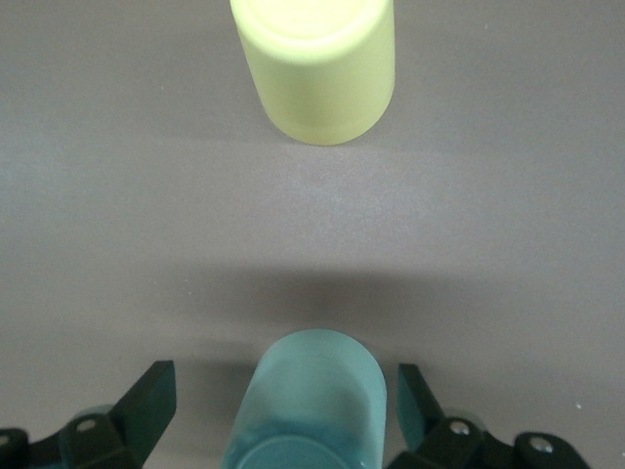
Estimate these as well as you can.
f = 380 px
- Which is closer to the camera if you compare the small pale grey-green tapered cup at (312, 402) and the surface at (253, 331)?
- the small pale grey-green tapered cup at (312, 402)
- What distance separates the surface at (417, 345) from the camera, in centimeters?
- approx. 20.2 centimeters
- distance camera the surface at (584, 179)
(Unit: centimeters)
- approx. 19.4 centimeters
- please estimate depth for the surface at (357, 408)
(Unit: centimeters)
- approx. 14.4 centimeters
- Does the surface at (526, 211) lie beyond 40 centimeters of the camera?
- no
